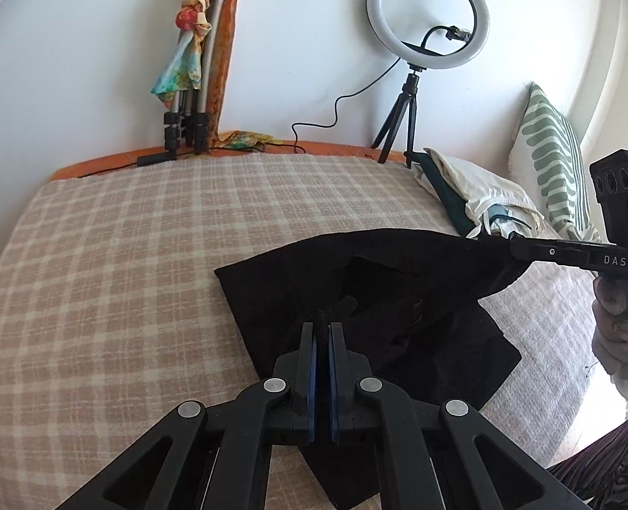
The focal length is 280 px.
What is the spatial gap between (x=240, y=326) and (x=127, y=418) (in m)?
0.12

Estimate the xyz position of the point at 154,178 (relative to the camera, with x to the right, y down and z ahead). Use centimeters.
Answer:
(-22.8, -10.9, 33.6)

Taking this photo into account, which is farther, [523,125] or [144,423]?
[523,125]

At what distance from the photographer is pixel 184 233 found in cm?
27.0

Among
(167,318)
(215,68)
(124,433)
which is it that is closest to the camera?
(124,433)

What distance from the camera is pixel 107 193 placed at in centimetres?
29.5

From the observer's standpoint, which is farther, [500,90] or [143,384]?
[500,90]

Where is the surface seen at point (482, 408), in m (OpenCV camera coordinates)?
(0.148, 0.136, 0.182)

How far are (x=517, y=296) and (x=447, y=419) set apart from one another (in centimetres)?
35.2

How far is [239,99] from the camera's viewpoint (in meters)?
0.43

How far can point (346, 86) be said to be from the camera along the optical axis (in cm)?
47.8

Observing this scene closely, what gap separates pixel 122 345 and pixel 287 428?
0.18m

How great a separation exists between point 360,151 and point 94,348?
0.57 metres

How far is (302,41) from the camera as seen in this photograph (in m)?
0.38

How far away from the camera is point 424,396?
0.18m

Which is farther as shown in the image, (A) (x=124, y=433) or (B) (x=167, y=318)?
(B) (x=167, y=318)

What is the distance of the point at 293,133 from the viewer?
51.8 centimetres

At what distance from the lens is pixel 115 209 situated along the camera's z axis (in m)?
0.28

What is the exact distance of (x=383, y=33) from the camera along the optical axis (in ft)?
1.24

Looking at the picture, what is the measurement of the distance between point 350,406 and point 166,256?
234mm

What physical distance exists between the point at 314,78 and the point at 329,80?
0.03 meters

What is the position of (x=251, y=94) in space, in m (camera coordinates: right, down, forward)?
(-0.115, -0.289, 0.429)

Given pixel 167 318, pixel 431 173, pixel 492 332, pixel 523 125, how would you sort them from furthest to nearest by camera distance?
1. pixel 523 125
2. pixel 431 173
3. pixel 492 332
4. pixel 167 318
